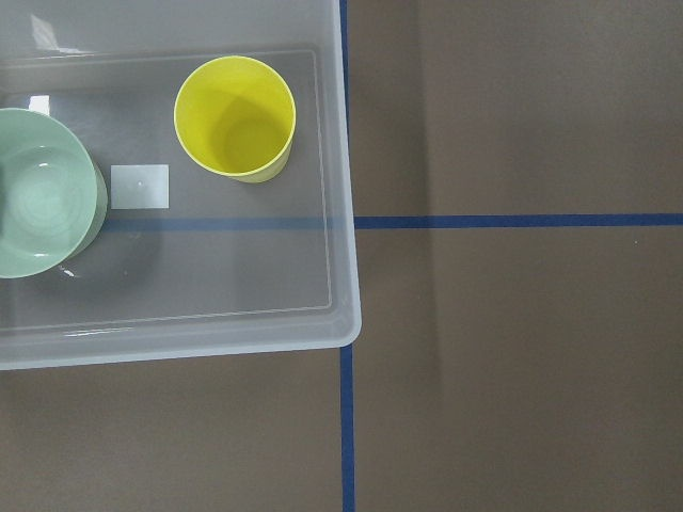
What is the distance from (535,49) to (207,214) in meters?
0.301

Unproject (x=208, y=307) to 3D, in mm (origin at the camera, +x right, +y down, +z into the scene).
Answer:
(-106, 39, 394)

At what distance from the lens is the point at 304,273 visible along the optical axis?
0.397 meters

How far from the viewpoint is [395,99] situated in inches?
15.93

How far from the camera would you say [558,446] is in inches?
15.77

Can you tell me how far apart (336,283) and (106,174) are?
0.203 m

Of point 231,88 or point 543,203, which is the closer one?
point 231,88

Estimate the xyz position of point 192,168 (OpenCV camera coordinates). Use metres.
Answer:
(-0.120, -0.073, 0.398)

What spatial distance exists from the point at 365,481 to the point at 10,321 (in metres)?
0.307

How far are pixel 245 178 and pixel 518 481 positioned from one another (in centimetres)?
31.9

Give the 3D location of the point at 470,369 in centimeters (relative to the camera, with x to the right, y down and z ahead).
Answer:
(10.3, 8.9, 40.0)

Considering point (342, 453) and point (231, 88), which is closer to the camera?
point (231, 88)

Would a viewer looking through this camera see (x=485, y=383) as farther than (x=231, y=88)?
Yes

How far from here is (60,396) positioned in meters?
0.388

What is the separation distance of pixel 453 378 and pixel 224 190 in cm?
23.7

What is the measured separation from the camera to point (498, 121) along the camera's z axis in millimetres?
407

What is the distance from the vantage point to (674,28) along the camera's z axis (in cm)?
41.4

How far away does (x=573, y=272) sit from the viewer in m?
0.405

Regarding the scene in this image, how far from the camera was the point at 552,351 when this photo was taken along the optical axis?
40.3cm

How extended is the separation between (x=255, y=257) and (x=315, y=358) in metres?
0.094

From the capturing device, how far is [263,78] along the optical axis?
0.334 metres
